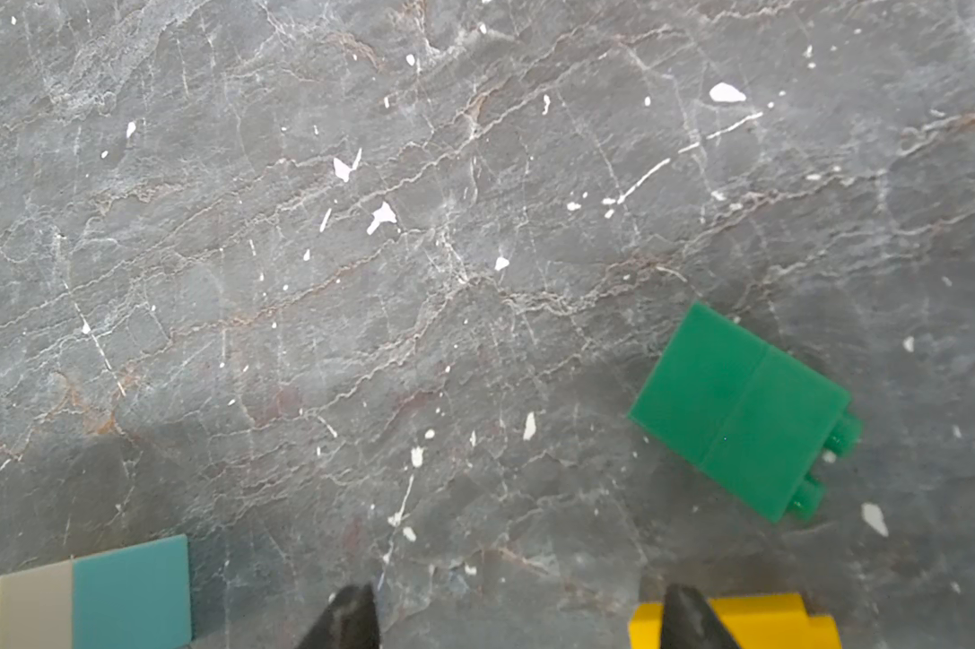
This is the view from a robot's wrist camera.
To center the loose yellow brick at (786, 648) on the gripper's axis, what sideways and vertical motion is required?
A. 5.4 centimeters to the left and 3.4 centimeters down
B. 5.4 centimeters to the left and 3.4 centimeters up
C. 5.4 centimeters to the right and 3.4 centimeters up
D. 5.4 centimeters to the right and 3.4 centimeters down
D
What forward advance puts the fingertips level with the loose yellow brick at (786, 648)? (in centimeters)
1.7 centimeters
